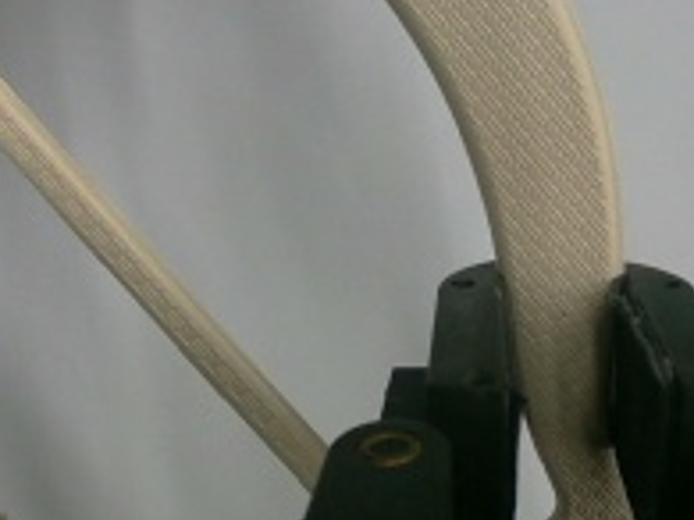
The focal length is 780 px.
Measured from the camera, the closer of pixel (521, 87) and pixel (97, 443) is pixel (521, 87).
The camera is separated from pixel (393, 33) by 227 mm.
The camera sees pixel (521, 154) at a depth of 81 mm.
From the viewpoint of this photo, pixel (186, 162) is 197 mm away.
